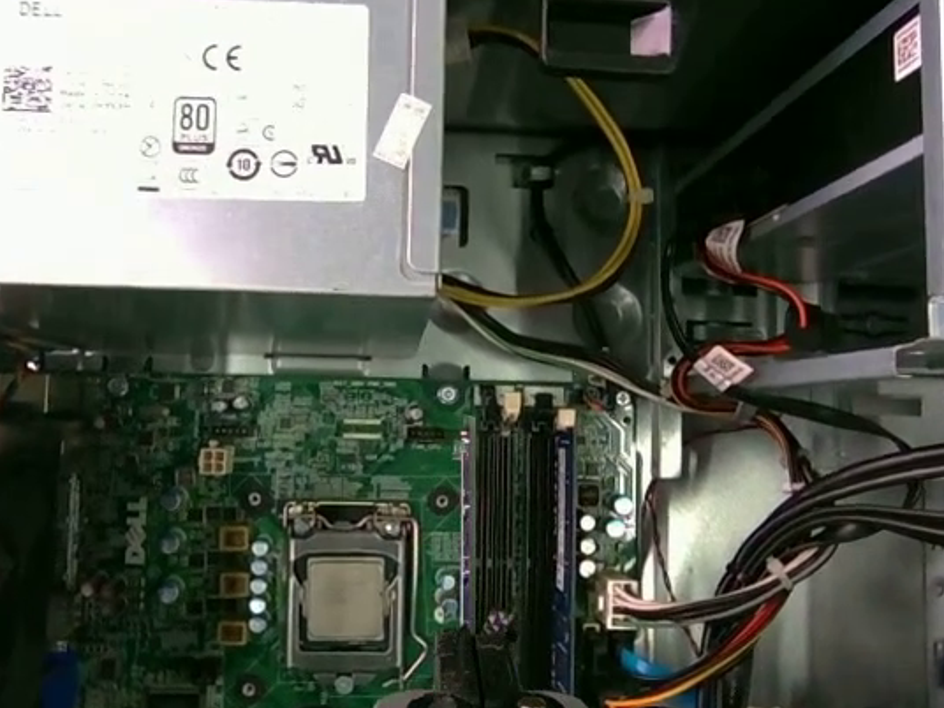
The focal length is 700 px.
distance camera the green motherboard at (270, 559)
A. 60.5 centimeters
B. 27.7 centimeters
B
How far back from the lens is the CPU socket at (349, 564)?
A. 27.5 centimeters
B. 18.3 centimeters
A
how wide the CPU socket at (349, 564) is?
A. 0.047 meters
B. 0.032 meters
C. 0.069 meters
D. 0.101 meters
A
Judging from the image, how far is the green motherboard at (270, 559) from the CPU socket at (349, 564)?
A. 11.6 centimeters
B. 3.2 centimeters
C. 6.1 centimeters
B
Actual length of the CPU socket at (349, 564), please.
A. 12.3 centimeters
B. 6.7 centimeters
B
